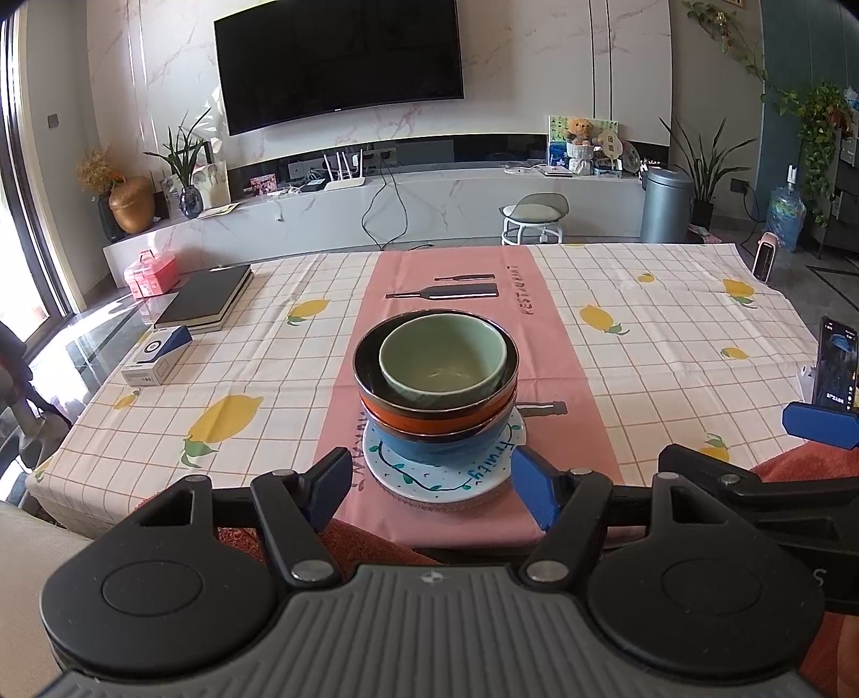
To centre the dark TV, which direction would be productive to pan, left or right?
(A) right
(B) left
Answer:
B
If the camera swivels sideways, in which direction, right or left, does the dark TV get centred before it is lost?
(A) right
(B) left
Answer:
B
